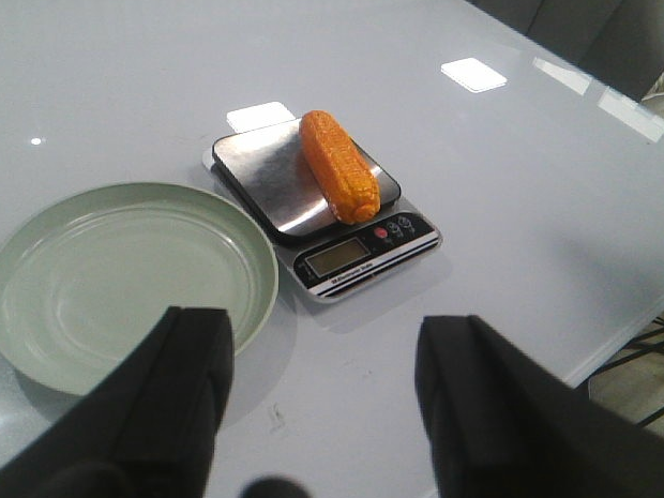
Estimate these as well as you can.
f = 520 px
the spot at pixel [500, 403] distance from viewpoint: 8.9 cm
measured depth of the spot at pixel [545, 116]: 70.1 cm
depth of the spot at pixel [553, 363]: 43.0 cm
the spot at pixel [72, 253]/the spot at pixel [382, 123] closer to camera: the spot at pixel [72, 253]
far object the spot at pixel [509, 29] vs the spot at pixel [72, 138]: the spot at pixel [509, 29]
the spot at pixel [509, 29] to the spot at pixel [72, 138] straight line: 71.7 cm
